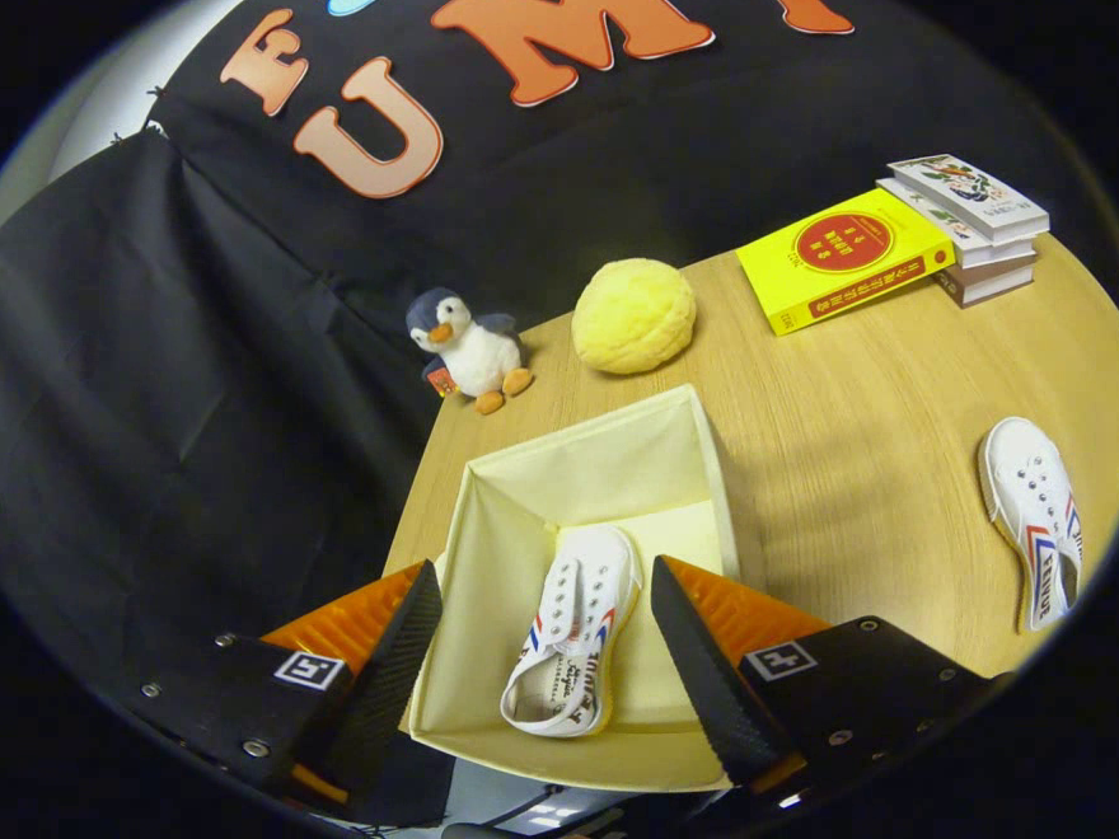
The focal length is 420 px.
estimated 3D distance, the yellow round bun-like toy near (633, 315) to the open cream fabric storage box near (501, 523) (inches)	11.8
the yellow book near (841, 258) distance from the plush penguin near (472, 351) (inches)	21.2
